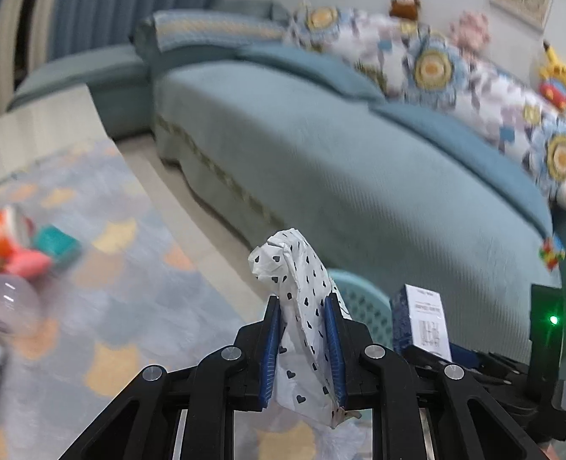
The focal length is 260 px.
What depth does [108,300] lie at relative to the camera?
0.193m

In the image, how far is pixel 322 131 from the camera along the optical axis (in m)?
0.537

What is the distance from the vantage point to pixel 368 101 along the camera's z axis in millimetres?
775

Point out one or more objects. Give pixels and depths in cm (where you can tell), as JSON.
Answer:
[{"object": "light blue basket", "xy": [359, 298], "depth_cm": 48.8}, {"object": "small teal box", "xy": [56, 245]}, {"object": "long teal sofa", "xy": [347, 163], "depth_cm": 46.9}]

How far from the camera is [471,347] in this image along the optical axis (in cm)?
35.4

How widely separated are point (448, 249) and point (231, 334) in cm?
35.5

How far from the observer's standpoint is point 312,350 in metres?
0.101

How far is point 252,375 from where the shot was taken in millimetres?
72

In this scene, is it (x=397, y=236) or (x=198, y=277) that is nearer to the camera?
(x=198, y=277)

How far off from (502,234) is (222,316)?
54.5 centimetres

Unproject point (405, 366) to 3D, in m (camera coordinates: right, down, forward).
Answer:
(0.037, 0.041, 0.065)

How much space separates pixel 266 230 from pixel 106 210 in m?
0.439

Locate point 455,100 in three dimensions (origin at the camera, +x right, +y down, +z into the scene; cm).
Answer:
(57.6, -45.5, 66.5)

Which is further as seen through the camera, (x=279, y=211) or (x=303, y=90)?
(x=303, y=90)

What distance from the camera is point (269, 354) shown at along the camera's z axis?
0.083 meters

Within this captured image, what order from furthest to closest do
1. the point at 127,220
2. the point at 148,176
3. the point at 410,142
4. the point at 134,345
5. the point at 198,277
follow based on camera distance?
the point at 148,176
the point at 410,142
the point at 127,220
the point at 198,277
the point at 134,345

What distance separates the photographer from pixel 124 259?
229 millimetres

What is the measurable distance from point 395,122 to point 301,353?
750mm
